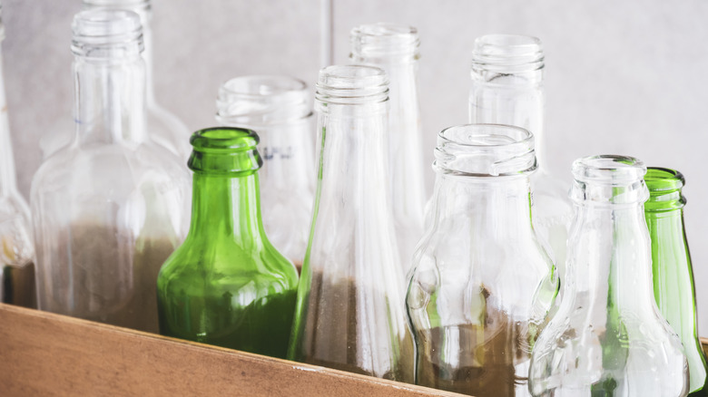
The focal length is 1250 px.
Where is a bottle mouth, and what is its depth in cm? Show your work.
Pixel: (485, 150)
Edge pixels: (435, 150), (534, 150)
Apparent span = 534 - 435 = 99 px
Actual span ≈ 3.5 cm
Distance = focal length * actual span / apparent span = 1250 * 3.5 / 99 = 44.2 cm
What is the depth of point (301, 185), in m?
0.585
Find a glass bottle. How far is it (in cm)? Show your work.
Pixel: (107, 187)
Edge pixels: (104, 320), (113, 10)
Apparent span = sqrt((113 - 104)^2 + (320 - 10)^2) = 310 px
Actual span ≈ 13.7 cm
Distance = focal length * actual span / apparent span = 1250 * 13.7 / 310 = 55.2 cm
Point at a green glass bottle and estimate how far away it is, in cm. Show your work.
Pixel: (228, 256)
Edge pixels: (221, 129), (233, 348)
Apparent span = sqrt((233 - 221)^2 + (348 - 129)^2) = 219 px
Actual span ≈ 8.9 cm
Distance = focal length * actual span / apparent span = 1250 * 8.9 / 219 = 50.8 cm
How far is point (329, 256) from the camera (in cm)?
49.0
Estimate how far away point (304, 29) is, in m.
0.731
